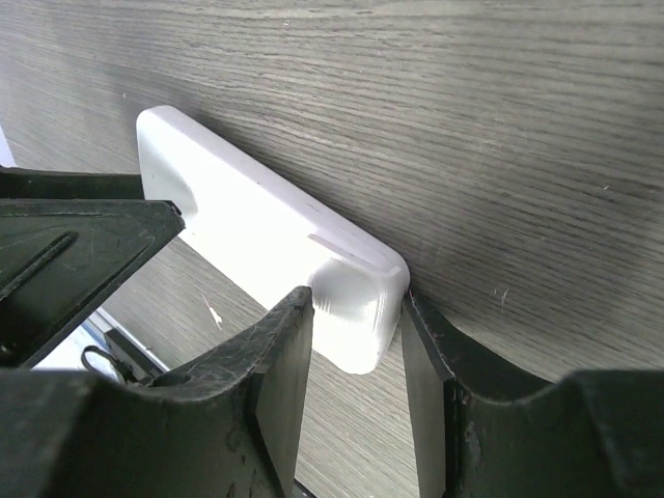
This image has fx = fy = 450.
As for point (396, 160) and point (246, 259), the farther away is point (246, 259).
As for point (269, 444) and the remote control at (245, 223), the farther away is the remote control at (245, 223).
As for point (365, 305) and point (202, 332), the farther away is point (202, 332).
